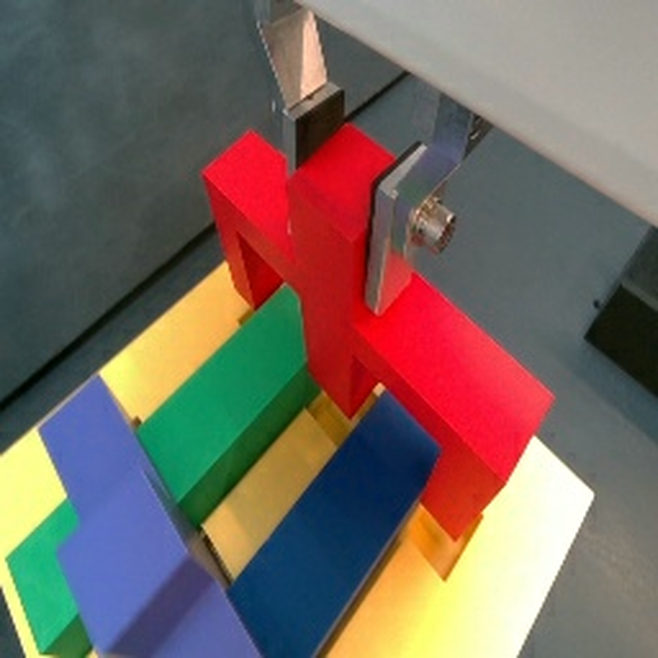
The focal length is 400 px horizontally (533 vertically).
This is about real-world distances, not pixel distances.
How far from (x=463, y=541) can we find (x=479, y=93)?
0.20 meters

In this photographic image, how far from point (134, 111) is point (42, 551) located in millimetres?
253

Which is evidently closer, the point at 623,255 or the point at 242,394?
the point at 242,394

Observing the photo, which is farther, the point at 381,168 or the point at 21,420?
the point at 21,420

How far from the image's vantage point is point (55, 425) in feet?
0.58

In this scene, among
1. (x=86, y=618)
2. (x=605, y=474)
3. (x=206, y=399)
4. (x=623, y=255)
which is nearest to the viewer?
(x=86, y=618)

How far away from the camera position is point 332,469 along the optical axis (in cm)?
18.1

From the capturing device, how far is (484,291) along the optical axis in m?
0.33

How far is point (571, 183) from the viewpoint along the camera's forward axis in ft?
1.26

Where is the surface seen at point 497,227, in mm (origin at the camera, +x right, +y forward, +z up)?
(158, 360, 70)

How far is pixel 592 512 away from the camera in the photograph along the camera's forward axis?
0.825 ft

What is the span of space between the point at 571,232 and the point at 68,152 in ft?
1.37

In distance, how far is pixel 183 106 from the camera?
33.7cm

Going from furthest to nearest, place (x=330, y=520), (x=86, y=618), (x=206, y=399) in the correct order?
(x=206, y=399) → (x=330, y=520) → (x=86, y=618)

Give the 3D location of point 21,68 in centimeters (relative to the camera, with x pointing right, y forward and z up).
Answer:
(-21.0, 28.1, 13.9)

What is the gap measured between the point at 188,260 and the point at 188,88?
109 mm

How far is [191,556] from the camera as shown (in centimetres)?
12.5

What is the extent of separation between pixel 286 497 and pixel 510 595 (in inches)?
4.34

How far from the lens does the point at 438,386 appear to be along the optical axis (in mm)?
134

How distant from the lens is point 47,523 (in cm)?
17.4

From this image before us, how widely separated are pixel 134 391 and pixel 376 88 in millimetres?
350

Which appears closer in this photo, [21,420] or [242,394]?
[242,394]

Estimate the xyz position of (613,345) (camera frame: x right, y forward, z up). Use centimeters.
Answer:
(21.4, 29.3, -0.8)
